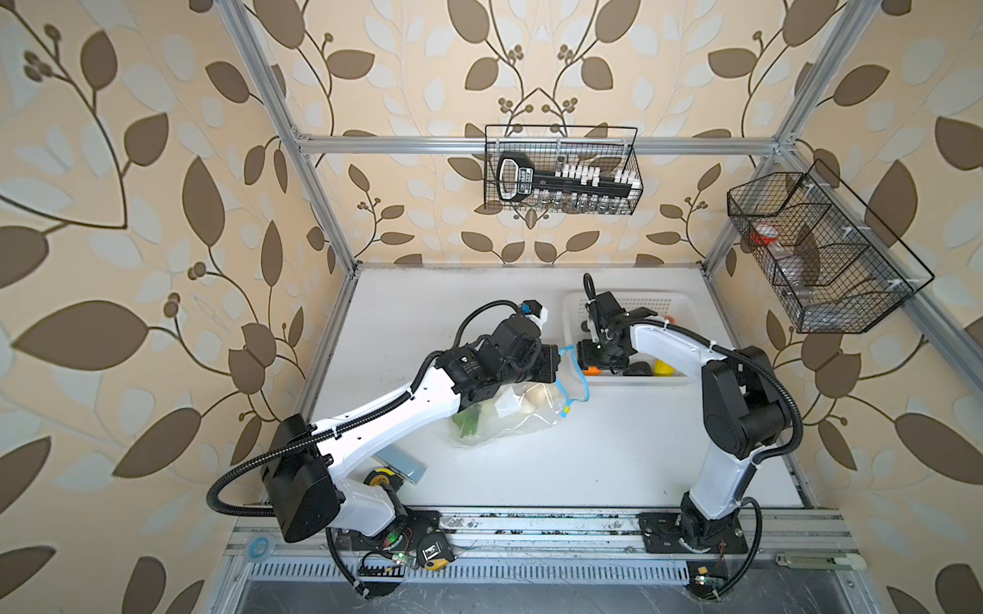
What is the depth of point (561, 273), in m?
1.239
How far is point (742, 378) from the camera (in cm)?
55.3
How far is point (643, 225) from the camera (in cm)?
114.9
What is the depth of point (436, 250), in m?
1.219
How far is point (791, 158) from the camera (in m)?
0.881
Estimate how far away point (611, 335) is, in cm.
70.8
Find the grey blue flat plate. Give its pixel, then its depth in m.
(405, 465), 0.797 m
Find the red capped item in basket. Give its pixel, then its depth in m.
(767, 234), 0.820 m
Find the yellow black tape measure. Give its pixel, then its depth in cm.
(380, 476), 79.7 cm
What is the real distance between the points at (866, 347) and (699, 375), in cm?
47.0
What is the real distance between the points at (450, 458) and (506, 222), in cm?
67.3
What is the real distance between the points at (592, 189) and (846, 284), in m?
0.526
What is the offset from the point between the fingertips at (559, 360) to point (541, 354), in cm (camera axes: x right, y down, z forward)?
-4.4, -2.4, -9.2
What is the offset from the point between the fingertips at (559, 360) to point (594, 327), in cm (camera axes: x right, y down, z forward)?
8.2, -6.4, 4.9
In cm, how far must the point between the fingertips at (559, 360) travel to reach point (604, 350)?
11.8
